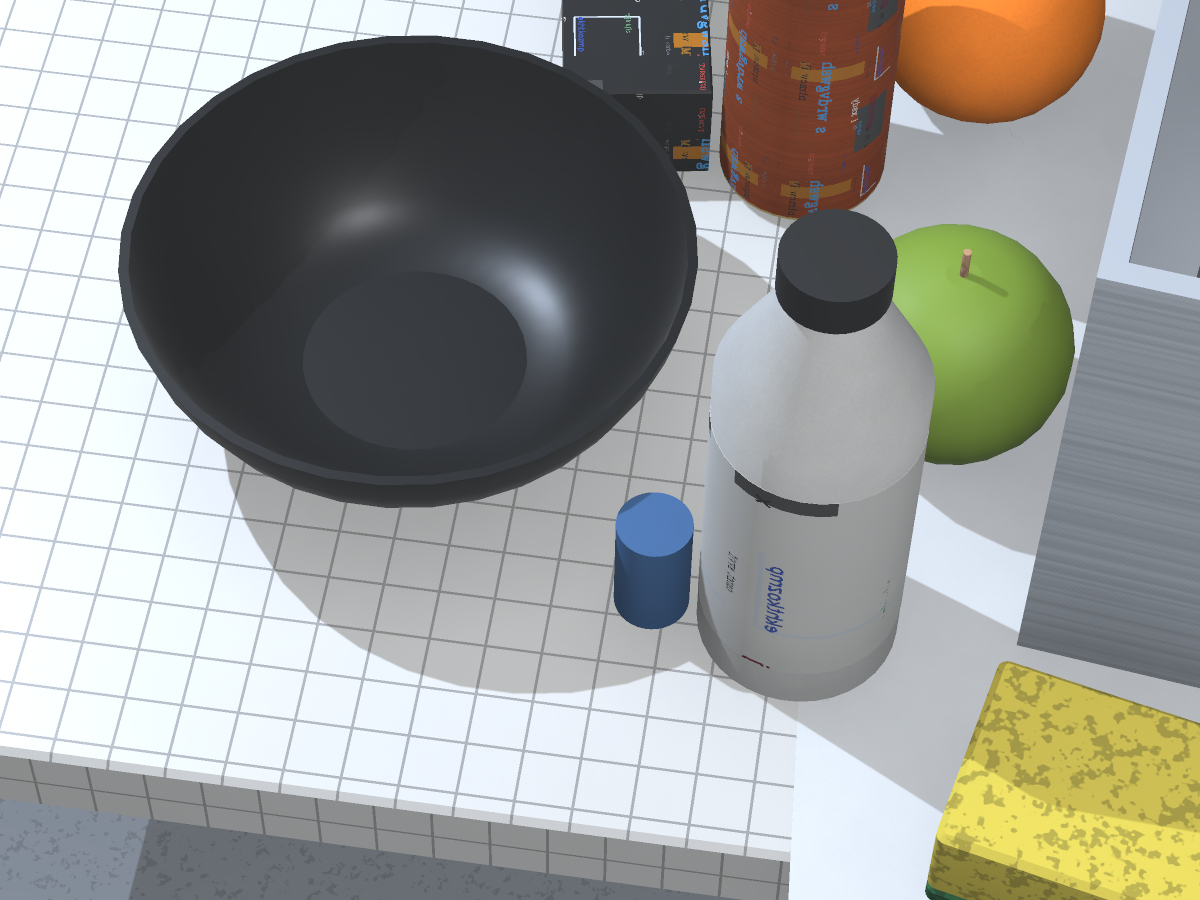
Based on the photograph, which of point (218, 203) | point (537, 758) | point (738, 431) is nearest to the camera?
point (738, 431)

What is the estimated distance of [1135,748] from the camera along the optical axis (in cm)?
88.1

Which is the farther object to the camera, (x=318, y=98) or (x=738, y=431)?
(x=318, y=98)

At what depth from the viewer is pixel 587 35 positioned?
1027 millimetres

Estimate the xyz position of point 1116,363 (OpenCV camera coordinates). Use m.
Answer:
(0.132, -0.022, 0.828)

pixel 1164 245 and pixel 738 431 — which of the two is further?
pixel 1164 245

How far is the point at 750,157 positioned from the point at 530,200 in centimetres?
7.0

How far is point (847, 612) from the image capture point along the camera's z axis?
895 mm

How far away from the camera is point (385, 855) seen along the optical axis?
62.19 inches

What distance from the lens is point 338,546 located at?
0.959 metres

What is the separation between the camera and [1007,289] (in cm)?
93.6

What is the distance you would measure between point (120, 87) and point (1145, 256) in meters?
0.336

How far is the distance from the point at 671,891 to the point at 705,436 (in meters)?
0.625

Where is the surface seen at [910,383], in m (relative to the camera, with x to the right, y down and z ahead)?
(0.080, -0.017, 0.838)

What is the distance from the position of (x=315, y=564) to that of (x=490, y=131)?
0.502 feet

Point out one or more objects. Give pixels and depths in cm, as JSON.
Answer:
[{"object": "bowl", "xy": [408, 268], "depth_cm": 101.5}]

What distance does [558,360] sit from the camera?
99.3 cm

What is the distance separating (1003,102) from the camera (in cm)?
102.3
